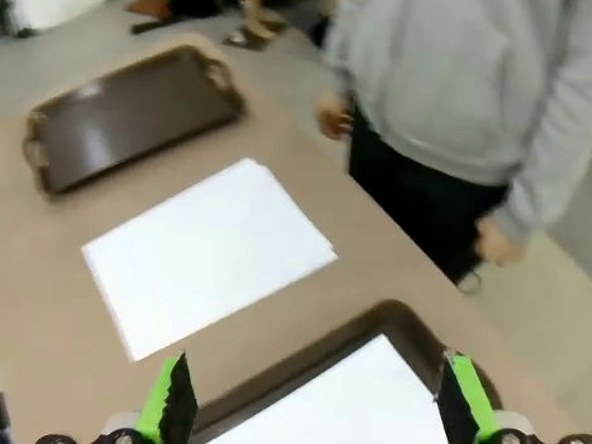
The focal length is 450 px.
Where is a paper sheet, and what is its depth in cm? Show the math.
Pixel: (230, 242)
Edges: (107, 305), (296, 206)
Span in pixels = √((296 - 107)² + (305 - 206)²) = 213 px
Real span ≈ 30.2 cm
Distance = focal length · real span / span in pixels = 450 · 30.2 / 213 = 63.8 cm
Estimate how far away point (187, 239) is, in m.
0.623
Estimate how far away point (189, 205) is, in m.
0.660
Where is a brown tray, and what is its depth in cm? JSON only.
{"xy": [390, 318], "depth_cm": 53.1}
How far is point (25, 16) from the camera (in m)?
2.832
